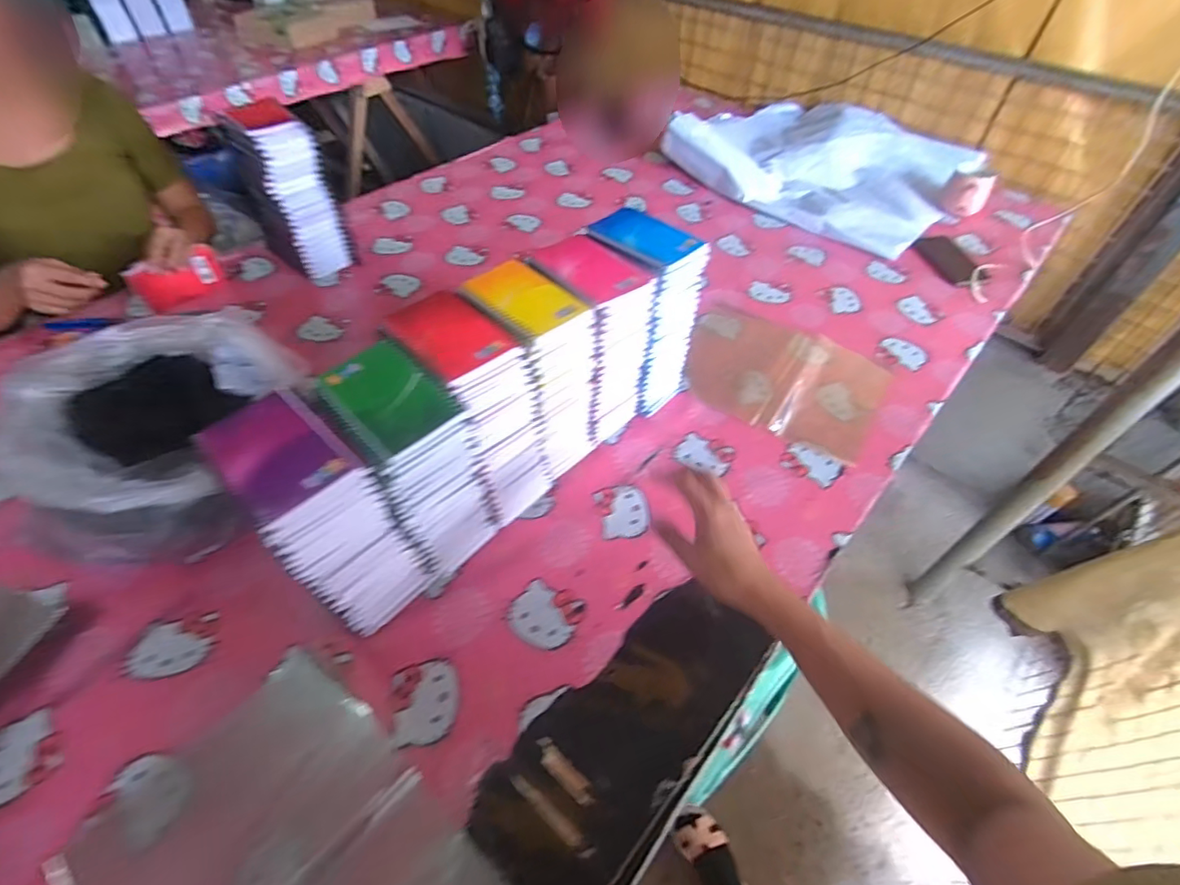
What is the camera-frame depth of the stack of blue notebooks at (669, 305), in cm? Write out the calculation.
Opposite edges: (620, 208), (676, 394)
Actual size across the line of sight ~ 27.6 cm
Size in pixels = sqrt((676 - 620)**2 + (394 - 208)**2) = 194 px
Focal length ~ 550 px
Depth = focal length * actual size / size in pixels = 550 * 27.6 / 194 = 78.2 cm
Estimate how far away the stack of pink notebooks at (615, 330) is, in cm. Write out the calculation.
Opposite edges: (556, 244), (624, 429)
Actual size across the line of sight ~ 26.1 cm
Size in pixels = sqrt((624 - 556)**2 + (429 - 244)**2) = 197 px
Depth = focal length * actual size / size in pixels = 550 * 26.1 / 197 = 72.9 cm
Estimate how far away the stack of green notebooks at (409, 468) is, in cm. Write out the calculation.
Opposite edges: (358, 352), (484, 545)
Actual size across the line of sight ~ 24.8 cm
Size in pixels = sqrt((484 - 358)**2 + (545 - 352)**2) = 230 px
Depth = focal length * actual size / size in pixels = 550 * 24.8 / 230 = 59.3 cm
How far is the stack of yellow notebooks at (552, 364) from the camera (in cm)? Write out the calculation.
Opposite edges: (497, 265), (590, 453)
Actual size across the line of sight ~ 26.5 cm
Size in pixels = sqrt((590 - 497)**2 + (453 - 265)**2) = 210 px
Depth = focal length * actual size / size in pixels = 550 * 26.5 / 210 = 69.4 cm
